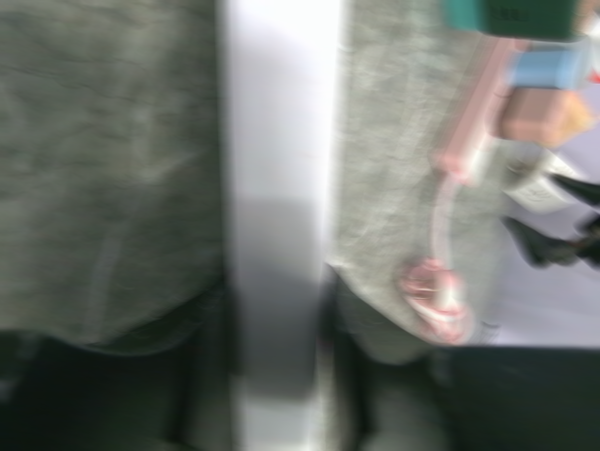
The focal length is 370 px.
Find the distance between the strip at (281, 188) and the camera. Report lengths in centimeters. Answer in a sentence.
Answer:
From the lens, the strip at (281, 188) is about 9.6cm away.
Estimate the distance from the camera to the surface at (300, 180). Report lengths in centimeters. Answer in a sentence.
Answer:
The camera is separated from the surface at (300, 180) by 9.6cm.
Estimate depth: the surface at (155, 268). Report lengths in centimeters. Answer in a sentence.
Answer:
From where the picture was taken, the surface at (155, 268) is about 14.6cm away.
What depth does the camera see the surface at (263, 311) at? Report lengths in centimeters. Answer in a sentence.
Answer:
In this image, the depth of the surface at (263, 311) is roughly 11.1cm.
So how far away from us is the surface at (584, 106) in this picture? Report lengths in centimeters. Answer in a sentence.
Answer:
In this image, the depth of the surface at (584, 106) is roughly 45.5cm.
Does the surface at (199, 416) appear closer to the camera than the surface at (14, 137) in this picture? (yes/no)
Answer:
Yes.
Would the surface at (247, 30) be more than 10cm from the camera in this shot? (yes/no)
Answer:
No.
